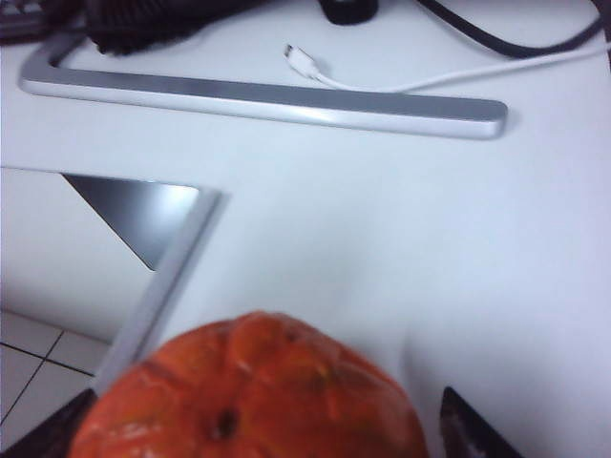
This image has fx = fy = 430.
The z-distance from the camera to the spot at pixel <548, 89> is 20.9 centimetres.
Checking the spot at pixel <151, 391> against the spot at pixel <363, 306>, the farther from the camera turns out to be the spot at pixel <363, 306>.
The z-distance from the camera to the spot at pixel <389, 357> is 14.2 centimetres.
